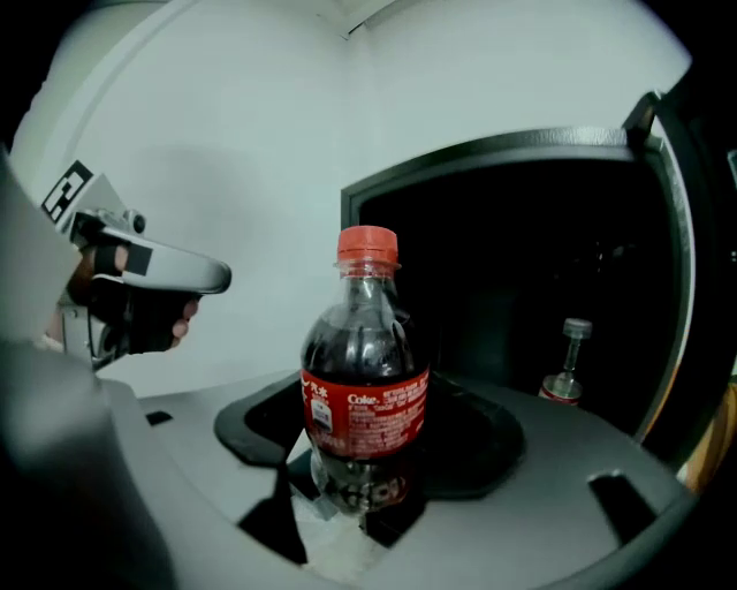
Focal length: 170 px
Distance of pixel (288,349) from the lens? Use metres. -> 0.517 metres
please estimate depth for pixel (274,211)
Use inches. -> 18.2 inches
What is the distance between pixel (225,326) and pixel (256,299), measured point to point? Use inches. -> 4.5 inches
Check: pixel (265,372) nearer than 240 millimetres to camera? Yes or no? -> no
